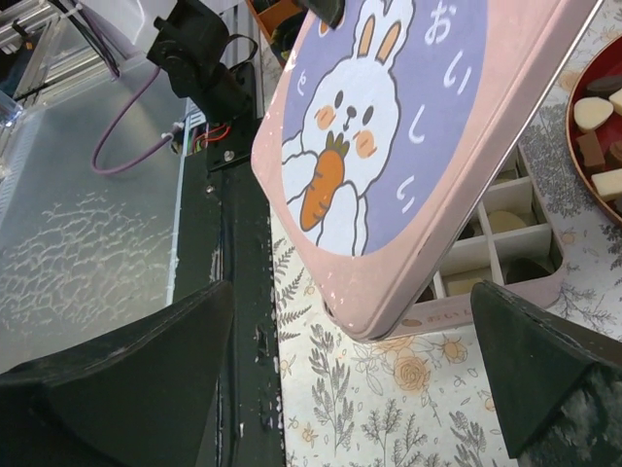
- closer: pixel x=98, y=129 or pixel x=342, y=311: pixel x=342, y=311
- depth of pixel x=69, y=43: 1006 mm
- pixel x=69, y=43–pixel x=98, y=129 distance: 418 mm
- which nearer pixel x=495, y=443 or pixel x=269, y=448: pixel x=495, y=443
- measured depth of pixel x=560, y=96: 397 mm
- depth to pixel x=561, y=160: 364 mm
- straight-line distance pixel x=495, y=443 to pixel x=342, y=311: 178 mm
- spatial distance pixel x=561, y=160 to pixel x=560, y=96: 80 mm
